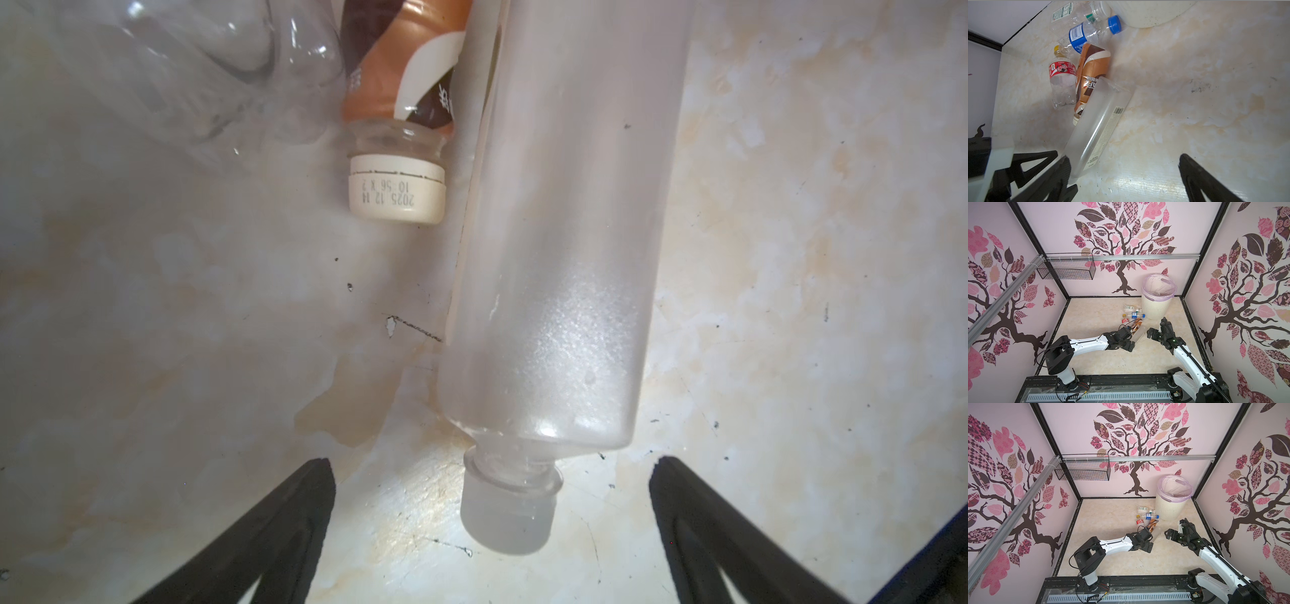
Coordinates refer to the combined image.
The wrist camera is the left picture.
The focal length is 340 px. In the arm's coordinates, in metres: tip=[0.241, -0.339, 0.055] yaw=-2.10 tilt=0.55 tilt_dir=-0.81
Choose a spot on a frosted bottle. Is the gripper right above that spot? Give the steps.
Frosted bottle: at (555, 250)
Going straight down, the gripper lands at: (483, 471)
Error right in the image ≈ 0.015 m
Error up in the image ≈ 0.060 m
Image right, in the arm's axes = (cos(yaw), sin(yaw)) = (cos(-2.10), sin(-2.10)) = (-0.505, -0.863)
Image up, in the arm's axes = (-sin(yaw), cos(yaw)) = (0.863, -0.505)
Move = error right × image right + error up × image up = 0.015 × (-0.505, -0.863) + 0.060 × (0.863, -0.505) = (0.044, -0.043) m
Target = tip + move = (0.241, -0.339) + (0.044, -0.043) = (0.285, -0.382) m
Length of the move = √(0.044² + (-0.043)²) = 0.062 m
Lined up (within 0.02 m)? 0.062 ≥ 0.02, so no
